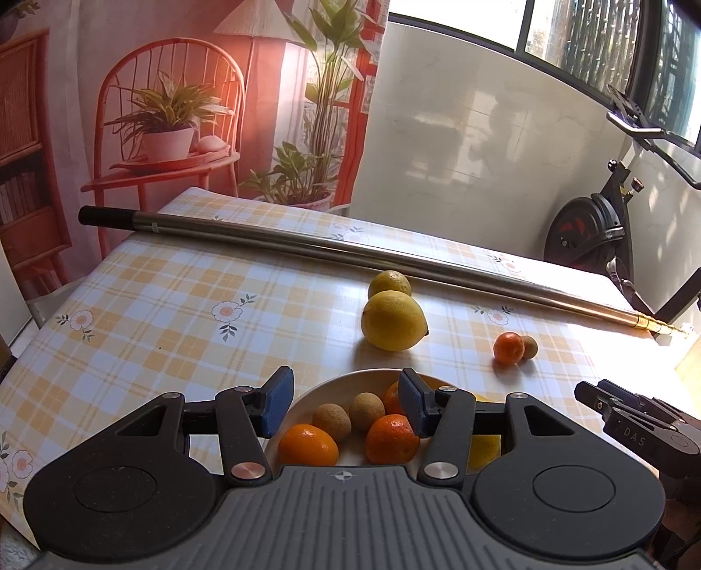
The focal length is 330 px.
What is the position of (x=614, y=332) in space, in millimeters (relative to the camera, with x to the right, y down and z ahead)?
(447, 58, 405)

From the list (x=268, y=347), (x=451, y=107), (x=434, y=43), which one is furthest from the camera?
(x=451, y=107)

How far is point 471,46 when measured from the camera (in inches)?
38.83

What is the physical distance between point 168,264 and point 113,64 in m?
0.592

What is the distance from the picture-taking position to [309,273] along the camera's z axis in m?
0.392

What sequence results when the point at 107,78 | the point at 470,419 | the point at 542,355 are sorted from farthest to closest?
the point at 107,78, the point at 542,355, the point at 470,419

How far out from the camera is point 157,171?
0.716 m

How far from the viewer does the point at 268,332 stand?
1.015 feet

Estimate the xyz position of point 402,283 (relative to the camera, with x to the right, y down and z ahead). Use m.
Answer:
(0.060, -0.014, 0.336)

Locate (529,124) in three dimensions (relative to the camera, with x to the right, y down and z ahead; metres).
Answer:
(0.833, -0.776, 1.153)

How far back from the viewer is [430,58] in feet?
3.439

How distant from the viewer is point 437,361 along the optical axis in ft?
1.036

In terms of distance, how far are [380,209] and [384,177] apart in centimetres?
15.7

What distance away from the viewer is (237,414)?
85mm

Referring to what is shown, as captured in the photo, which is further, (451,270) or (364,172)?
(364,172)

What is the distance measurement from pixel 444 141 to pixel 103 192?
1293 mm

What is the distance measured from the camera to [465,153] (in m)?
1.295

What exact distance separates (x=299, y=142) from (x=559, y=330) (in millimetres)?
913

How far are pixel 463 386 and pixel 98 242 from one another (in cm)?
90.7

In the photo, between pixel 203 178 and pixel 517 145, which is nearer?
pixel 203 178

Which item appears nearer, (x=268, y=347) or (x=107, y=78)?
(x=268, y=347)

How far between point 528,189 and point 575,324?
121.9 cm

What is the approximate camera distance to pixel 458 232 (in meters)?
1.536
